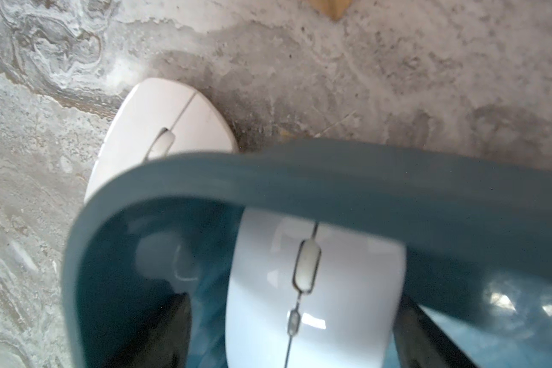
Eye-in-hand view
EE vertical move in image to aim at the white mouse near (x=317, y=278) = Up.
side shift to align with the white mouse near (x=317, y=278) = 0.6 cm to the right.
